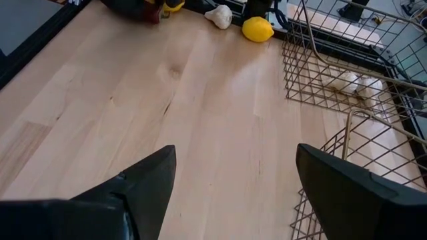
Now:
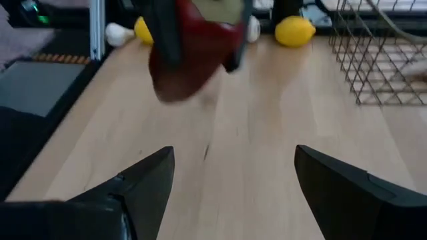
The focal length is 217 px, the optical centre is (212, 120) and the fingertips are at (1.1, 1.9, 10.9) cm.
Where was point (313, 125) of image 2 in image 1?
[252, 106]
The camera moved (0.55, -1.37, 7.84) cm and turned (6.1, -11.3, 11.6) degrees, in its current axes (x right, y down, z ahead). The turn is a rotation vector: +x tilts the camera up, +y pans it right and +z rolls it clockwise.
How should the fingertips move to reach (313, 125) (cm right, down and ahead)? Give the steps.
In image 1: (252, 106)
Lens distortion: small, but the point shifts too little to triangulate reliably
Depth by eye ≈ 29.7 cm
Right of the camera = (x − centre x) × depth ÷ focal length = (313 − 212) × 29.7 ÷ 217 = 13.8 cm
Down from the camera = (y − centre y) × depth ÷ focal length = (125 − 120) × 29.7 ÷ 217 = 0.7 cm
Offset = (right, down, depth) − fingertips = (13.8, 0.7, 29.7) − (1.1, 1.9, 10.9) = (12.7, -1.2, 18.8) cm
Between the fingers? no
